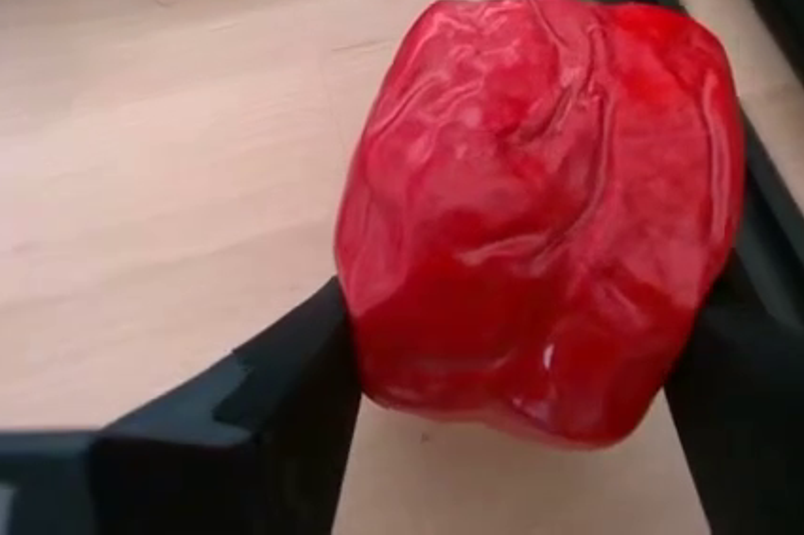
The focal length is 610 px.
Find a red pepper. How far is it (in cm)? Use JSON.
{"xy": [541, 197], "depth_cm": 7.7}
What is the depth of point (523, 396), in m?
0.08
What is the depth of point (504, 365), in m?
0.08
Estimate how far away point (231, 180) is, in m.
0.16
